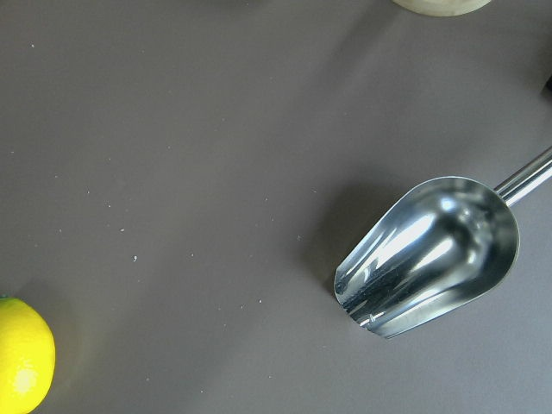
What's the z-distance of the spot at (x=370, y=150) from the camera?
35.8 centimeters
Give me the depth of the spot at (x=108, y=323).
33.4 centimeters
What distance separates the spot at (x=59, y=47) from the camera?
36.9 centimeters
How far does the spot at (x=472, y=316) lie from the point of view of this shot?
33.8 centimeters
